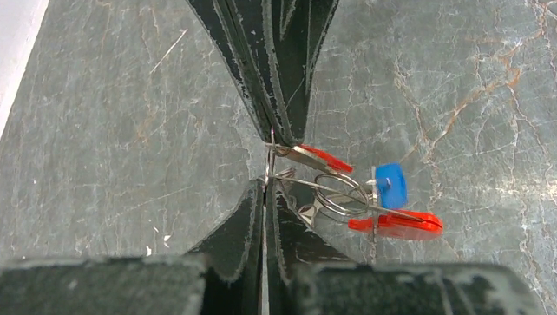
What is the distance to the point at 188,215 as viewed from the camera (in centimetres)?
36.1

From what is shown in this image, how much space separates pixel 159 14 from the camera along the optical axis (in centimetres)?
46.9

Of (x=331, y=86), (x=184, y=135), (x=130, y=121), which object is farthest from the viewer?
(x=130, y=121)

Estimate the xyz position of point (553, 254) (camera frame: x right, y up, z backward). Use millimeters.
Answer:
(168, -59, -233)

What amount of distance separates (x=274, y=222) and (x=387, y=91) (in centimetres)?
23.7

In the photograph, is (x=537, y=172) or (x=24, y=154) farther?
(x=24, y=154)

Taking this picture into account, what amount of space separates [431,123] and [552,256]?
11.3 centimetres

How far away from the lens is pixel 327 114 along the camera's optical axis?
32.6 cm

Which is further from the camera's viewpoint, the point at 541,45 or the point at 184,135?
the point at 184,135

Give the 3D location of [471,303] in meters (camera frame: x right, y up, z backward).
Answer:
(0.016, -0.012, -0.032)

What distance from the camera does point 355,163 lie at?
30.3 centimetres

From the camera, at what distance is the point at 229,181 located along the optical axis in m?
0.35

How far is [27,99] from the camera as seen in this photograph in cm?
55.4

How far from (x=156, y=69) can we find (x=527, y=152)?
1.240 feet

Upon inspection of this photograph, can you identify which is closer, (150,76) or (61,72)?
(150,76)

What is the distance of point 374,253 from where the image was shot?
279 mm

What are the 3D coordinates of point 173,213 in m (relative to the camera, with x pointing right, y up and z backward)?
(-0.104, -0.055, -0.371)

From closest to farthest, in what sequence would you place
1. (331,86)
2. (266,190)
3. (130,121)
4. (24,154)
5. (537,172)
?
(266,190), (537,172), (331,86), (130,121), (24,154)

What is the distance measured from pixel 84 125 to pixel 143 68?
0.357 ft

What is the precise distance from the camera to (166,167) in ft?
1.28

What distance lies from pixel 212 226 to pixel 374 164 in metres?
0.15

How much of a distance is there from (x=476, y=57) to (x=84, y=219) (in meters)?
0.42

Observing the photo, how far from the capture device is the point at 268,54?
4.25 inches
